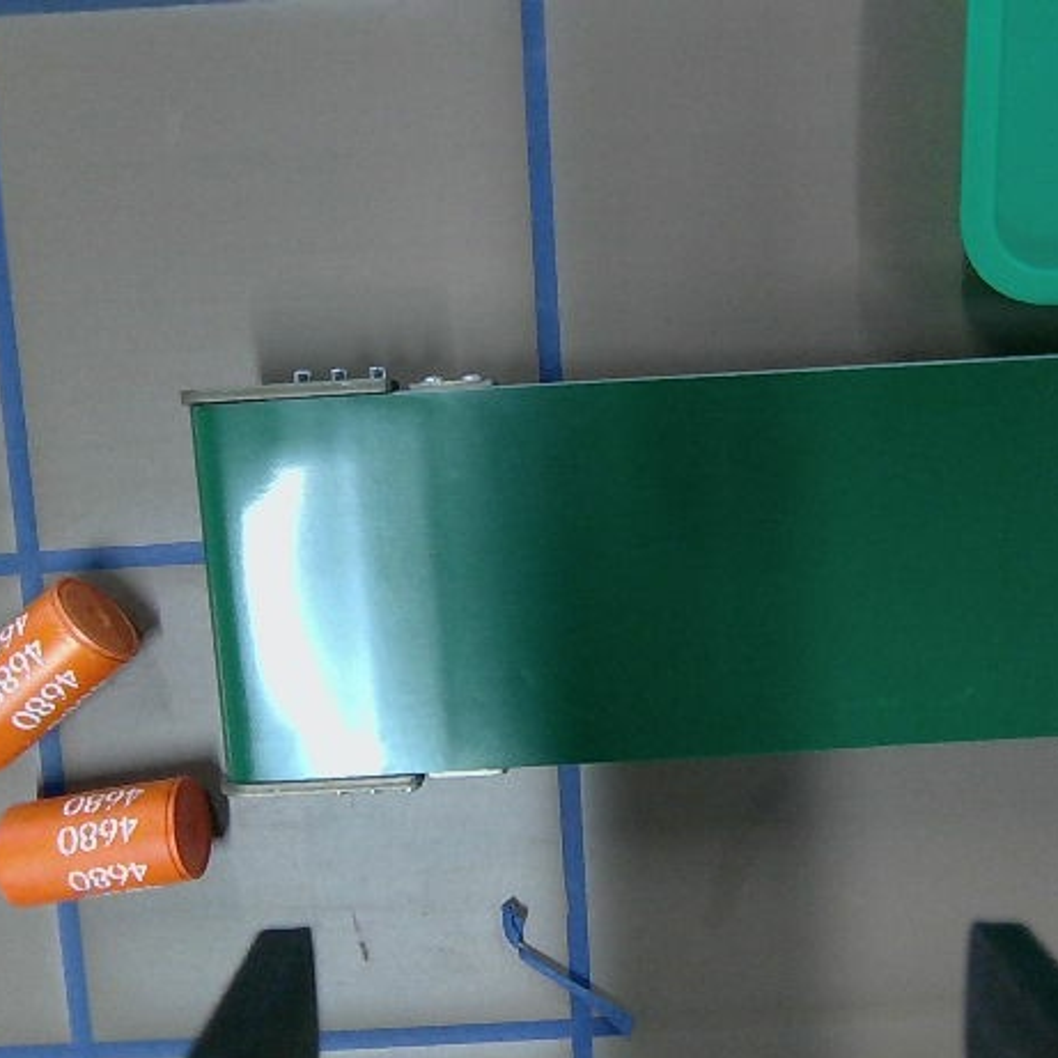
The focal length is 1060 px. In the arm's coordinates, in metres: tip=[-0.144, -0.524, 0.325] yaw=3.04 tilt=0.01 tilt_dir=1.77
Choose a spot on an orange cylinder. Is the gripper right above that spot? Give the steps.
Orange cylinder: pixel (69, 641)
Where the gripper would land: (593, 625)
Gap right in the picture ≈ -0.216 m
Gap up in the picture ≈ -0.011 m
Picture right, in the arm's axes = (cos(yaw), sin(yaw)) = (cos(3.04), sin(3.04)) = (-0.995, 0.101)
Picture up, in the arm's axes = (-sin(yaw), cos(yaw)) = (-0.101, -0.995)
Move = gap right × picture right + gap up × picture up = -0.216 × (-0.995, 0.101) + (-0.011) × (-0.101, -0.995) = (0.216, -0.011) m
New position = tip + move = (-0.144, -0.524) + (0.216, -0.011) = (0.072, -0.535) m
Distance to move = √(0.216² + (-0.011)²) = 0.216 m
Lined up (within 0.02 m)? 0.216 ≥ 0.02, so no
